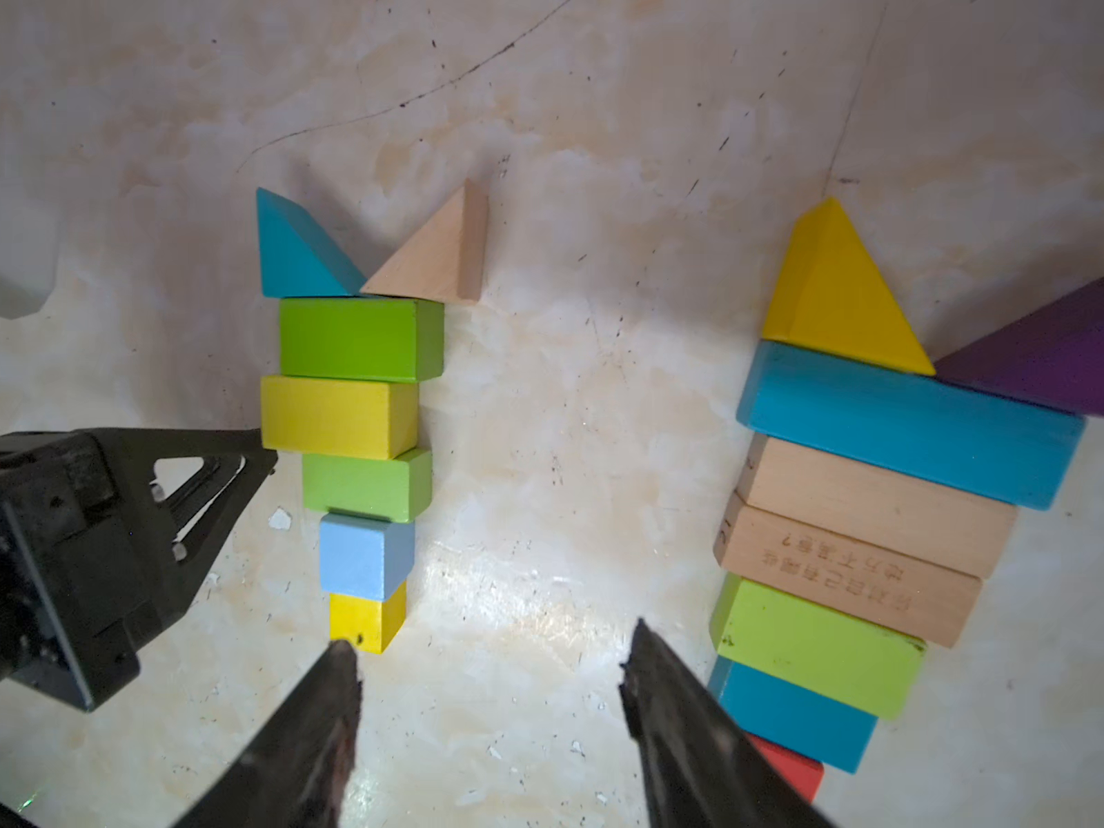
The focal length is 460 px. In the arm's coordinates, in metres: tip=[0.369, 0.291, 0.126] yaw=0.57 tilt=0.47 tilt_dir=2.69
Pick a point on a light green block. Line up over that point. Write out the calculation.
Light green block: pixel (809, 645)
Spot straight below the gripper: (560, 511)
Error right in the image ≈ 0.091 m
Error up in the image ≈ -0.034 m
Image right, in the arm's axes = (cos(yaw), sin(yaw)) = (cos(0.57), sin(0.57)) = (0.842, 0.540)
Image up, in the arm's axes = (-sin(yaw), cos(yaw)) = (-0.540, 0.842)
Move = error right * image right + error up * image up = 0.091 * (0.842, 0.540) + (-0.034) * (-0.540, 0.842) = (0.095, 0.021) m
Goal = tip + move = (0.369, 0.291) + (0.095, 0.021) = (0.464, 0.312) m
Length of the move = sqrt(0.095^2 + 0.021^2) = 0.097 m
Lined up already (within 0.02 m)? 0.097 >= 0.02, so no
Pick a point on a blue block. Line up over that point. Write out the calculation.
Blue block: pixel (993, 446)
Spot straight below the gripper: (560, 511)
Error right in the image ≈ 0.137 m
Error up in the image ≈ 0.034 m
Image right, in the arm's axes = (cos(yaw), sin(yaw)) = (cos(0.57), sin(0.57)) = (0.842, 0.540)
Image up, in the arm's axes = (-sin(yaw), cos(yaw)) = (-0.540, 0.842)
Move = error right * image right + error up * image up = 0.137 * (0.842, 0.540) + 0.034 * (-0.540, 0.842) = (0.097, 0.103) m
Goal = tip + move = (0.369, 0.291) + (0.097, 0.103) = (0.466, 0.394) m
Length of the move = sqrt(0.097^2 + 0.103^2) = 0.141 m
Lined up already (within 0.02 m)? 0.141 >= 0.02, so no
